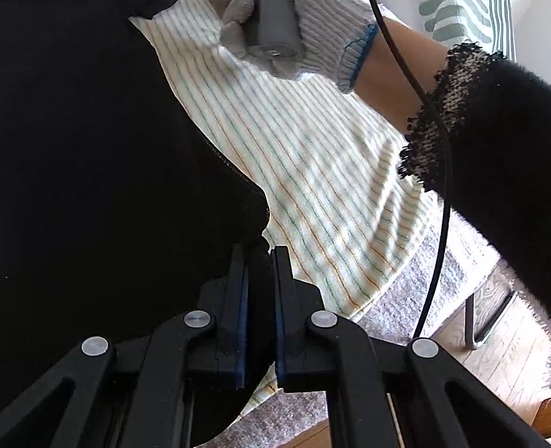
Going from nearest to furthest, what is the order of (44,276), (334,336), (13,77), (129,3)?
(334,336)
(44,276)
(13,77)
(129,3)

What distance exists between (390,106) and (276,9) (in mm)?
89

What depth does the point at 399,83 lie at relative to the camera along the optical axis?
0.527 ft

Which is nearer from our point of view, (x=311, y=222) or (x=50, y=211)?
(x=50, y=211)

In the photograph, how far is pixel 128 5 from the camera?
0.722 feet

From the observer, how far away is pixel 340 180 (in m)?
0.224

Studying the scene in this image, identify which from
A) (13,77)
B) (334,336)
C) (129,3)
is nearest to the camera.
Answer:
(334,336)

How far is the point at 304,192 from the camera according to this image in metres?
0.205

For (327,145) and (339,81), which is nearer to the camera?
(339,81)

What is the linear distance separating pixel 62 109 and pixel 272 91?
0.163 metres

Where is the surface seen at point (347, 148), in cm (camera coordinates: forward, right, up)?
(24.7, 5.6, 5.8)

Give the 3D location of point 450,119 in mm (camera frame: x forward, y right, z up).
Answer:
(138, 86, 48)

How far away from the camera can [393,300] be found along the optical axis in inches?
7.46

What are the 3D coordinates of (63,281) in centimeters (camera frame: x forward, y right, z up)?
(11.3, -8.5, -2.7)

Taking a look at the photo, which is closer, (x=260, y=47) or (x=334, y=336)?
(x=334, y=336)

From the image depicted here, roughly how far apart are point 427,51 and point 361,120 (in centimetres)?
13.2

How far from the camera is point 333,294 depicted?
17.5cm

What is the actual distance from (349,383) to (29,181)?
0.155 meters

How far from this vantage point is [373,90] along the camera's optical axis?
0.174 meters

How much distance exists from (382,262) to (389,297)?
0.022m

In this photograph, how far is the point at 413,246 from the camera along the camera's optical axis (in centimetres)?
21.6

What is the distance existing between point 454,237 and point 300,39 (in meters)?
0.202

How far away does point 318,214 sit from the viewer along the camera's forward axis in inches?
7.87
